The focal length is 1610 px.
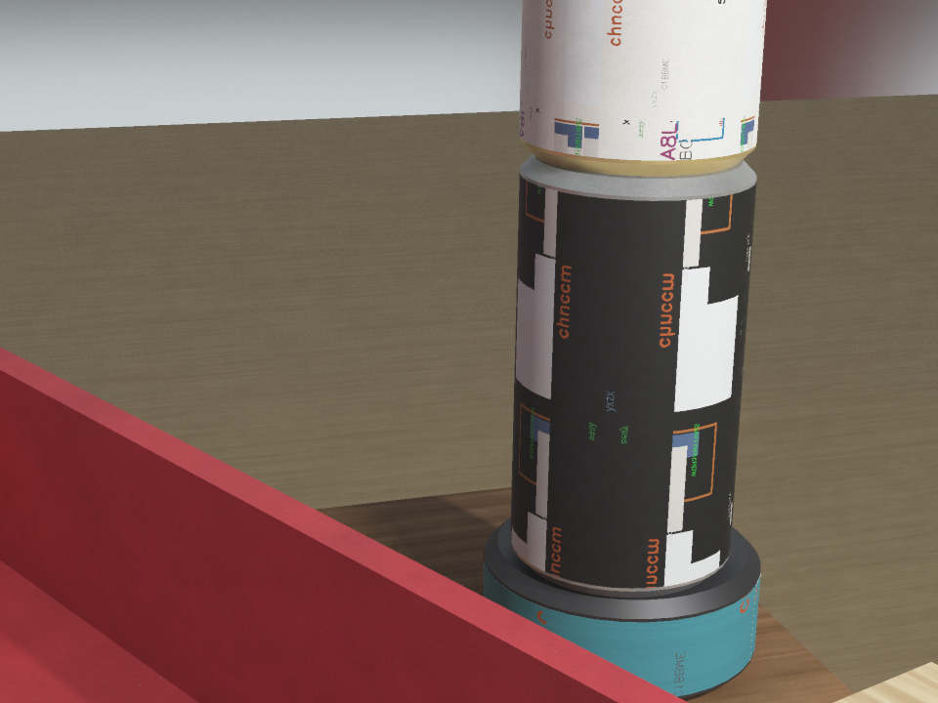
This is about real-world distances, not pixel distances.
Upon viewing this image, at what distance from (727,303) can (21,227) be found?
3316 mm

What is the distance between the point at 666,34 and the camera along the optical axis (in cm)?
41.0

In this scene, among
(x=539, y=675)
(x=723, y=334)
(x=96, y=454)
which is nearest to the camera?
(x=539, y=675)

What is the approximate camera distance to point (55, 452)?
0.502 m

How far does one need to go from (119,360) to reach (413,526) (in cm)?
219.1

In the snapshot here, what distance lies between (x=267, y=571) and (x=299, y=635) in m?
0.019

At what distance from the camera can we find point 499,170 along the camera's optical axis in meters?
4.226

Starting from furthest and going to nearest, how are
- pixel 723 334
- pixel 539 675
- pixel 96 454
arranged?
pixel 96 454 → pixel 723 334 → pixel 539 675

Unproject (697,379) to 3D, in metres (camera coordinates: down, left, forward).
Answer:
(0.008, -0.062, 0.440)

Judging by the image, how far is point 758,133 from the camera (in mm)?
4792

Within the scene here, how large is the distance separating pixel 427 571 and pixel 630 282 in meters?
0.098

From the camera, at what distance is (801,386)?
8.644 ft

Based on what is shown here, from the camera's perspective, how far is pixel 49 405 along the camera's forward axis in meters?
0.499

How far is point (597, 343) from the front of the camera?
43.5cm

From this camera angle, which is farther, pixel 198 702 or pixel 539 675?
pixel 198 702

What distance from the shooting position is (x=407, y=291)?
10.265 feet

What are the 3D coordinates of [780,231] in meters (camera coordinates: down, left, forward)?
(-0.270, -0.701, 3.633)

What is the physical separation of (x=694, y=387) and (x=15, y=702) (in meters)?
0.214

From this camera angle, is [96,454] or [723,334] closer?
[723,334]

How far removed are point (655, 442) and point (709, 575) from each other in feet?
0.164

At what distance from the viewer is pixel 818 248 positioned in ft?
11.468

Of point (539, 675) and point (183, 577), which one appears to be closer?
point (539, 675)

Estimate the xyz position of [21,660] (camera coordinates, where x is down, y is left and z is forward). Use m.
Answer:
(0.093, 0.135, 0.486)
